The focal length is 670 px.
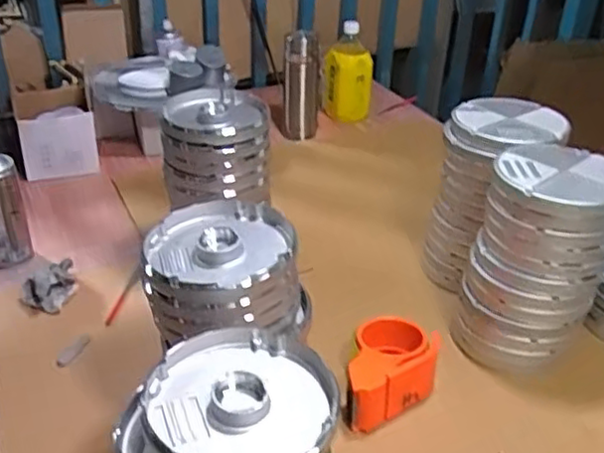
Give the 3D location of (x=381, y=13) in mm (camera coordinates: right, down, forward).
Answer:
(188, -503, 1594)

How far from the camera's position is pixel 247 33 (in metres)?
1.521

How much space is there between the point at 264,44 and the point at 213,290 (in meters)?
1.096

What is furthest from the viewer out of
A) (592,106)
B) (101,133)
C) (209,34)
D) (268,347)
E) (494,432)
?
(592,106)

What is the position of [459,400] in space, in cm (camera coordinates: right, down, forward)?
(17.2, 19.0, 74.2)

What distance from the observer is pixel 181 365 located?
502 millimetres

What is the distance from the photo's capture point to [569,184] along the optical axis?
69.3cm

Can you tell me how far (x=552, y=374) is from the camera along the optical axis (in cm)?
77.4

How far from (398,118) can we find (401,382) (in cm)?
80.1

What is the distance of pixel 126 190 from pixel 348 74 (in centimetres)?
50.0

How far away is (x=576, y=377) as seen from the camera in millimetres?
774

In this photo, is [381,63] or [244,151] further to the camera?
[381,63]

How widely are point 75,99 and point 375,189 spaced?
0.569 metres

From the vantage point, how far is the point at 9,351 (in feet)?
2.533

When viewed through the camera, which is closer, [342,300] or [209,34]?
[342,300]

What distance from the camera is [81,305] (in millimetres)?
846

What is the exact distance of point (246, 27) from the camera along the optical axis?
152.0 cm

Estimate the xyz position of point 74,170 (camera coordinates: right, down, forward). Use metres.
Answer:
(-0.389, -0.096, 1.123)

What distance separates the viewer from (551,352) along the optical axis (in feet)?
2.486

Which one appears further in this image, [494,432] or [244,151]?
[244,151]

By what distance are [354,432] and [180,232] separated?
0.895ft

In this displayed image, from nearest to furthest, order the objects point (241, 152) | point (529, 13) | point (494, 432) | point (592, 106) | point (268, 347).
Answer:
1. point (268, 347)
2. point (494, 432)
3. point (241, 152)
4. point (592, 106)
5. point (529, 13)

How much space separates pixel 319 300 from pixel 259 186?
297mm
